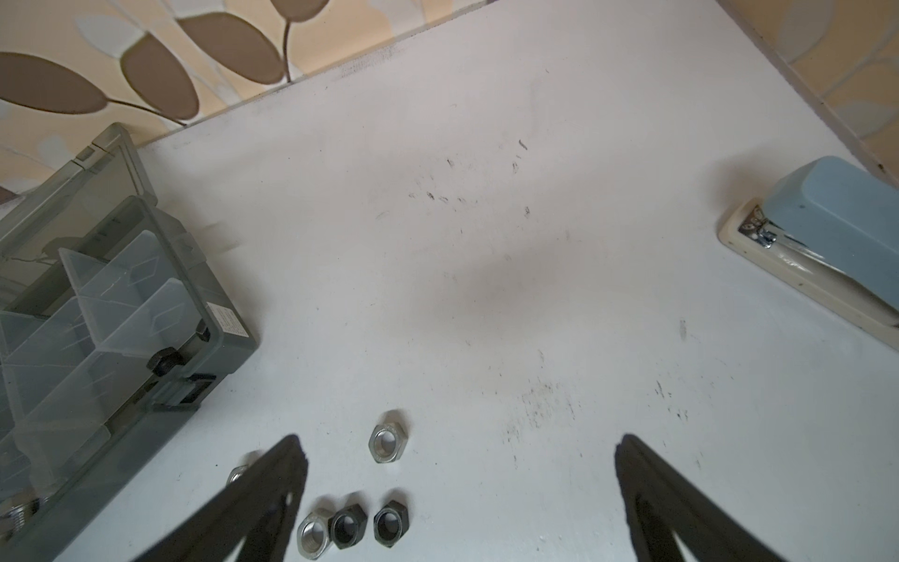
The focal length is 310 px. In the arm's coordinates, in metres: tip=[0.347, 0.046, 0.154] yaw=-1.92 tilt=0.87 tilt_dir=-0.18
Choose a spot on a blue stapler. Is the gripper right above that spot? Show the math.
Blue stapler: at (827, 219)
Going straight down, the gripper lands at: (498, 433)
Error right in the image ≈ 0.190 m
Error up in the image ≈ 0.104 m
Image right, in the arm's axes = (cos(yaw), sin(yaw)) = (cos(-1.92), sin(-1.92)) = (-0.342, -0.940)
Image up, in the arm's axes = (-sin(yaw), cos(yaw)) = (0.940, -0.342)
Move = error right × image right + error up × image up = 0.190 × (-0.342, -0.940) + 0.104 × (0.940, -0.342) = (0.033, -0.214) m
Target = tip + move = (0.347, 0.046) + (0.033, -0.214) = (0.380, -0.168) m
Length of the move = √(0.033² + (-0.214)²) = 0.217 m
Lined up (within 0.02 m)? 0.217 ≥ 0.02, so no
